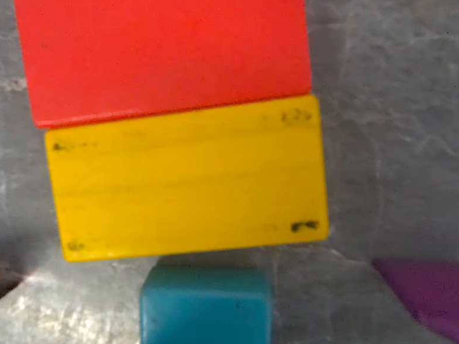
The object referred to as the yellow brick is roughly 2.3 inches long.
